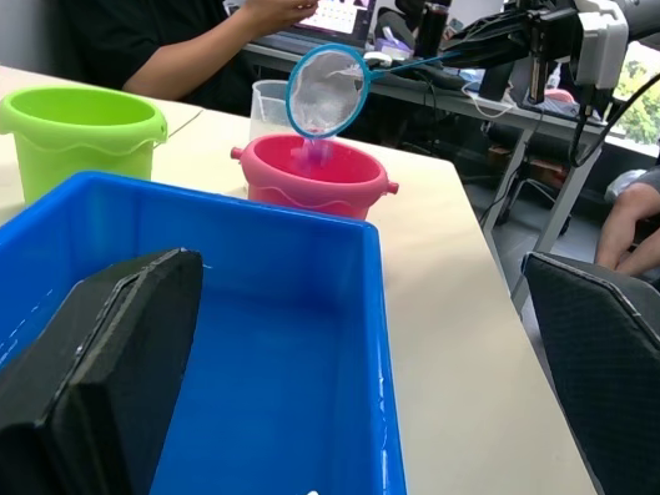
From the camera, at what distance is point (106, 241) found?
32.6 cm

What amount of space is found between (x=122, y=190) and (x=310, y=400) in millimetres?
175

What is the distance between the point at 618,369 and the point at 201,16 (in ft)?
3.554

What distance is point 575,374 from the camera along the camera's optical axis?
0.078 meters

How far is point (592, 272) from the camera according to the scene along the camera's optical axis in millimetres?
77

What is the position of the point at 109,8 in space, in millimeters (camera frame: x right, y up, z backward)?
(-373, 404, -827)

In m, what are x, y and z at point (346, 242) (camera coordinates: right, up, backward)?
(0.010, 0.003, -0.326)

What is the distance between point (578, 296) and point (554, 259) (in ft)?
0.033

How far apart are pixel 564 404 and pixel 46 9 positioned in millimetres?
1082

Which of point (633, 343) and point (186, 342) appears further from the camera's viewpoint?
point (186, 342)

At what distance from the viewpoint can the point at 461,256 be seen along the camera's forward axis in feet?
1.588

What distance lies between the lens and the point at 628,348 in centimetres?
6.5

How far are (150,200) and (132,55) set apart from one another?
0.656 metres

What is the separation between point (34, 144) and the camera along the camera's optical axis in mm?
349

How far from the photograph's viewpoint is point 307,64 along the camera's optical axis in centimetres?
38.3

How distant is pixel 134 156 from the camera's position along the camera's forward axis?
380 mm

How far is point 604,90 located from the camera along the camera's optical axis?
358mm

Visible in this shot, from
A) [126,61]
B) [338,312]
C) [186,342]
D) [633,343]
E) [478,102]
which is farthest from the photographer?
[478,102]

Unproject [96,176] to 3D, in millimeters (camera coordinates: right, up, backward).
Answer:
(-146, 44, -309)

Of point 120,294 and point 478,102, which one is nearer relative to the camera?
point 120,294

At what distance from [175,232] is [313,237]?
3.58 inches

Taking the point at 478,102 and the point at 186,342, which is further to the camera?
the point at 478,102

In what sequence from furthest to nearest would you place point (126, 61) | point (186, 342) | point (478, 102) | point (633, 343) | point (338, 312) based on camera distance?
point (478, 102), point (126, 61), point (338, 312), point (186, 342), point (633, 343)
